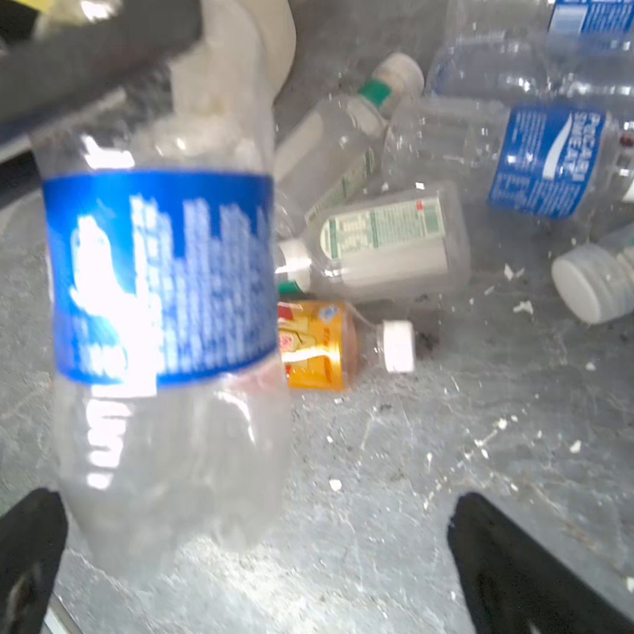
Distance of the blue label at (x=161, y=275) from the lens? -> 82 millimeters.
up or down in the cam view to aim at the blue label at (x=161, y=275) -> Up.
right shift needed to reach the blue label at (x=161, y=275)? Reply YES or NO. -> NO.
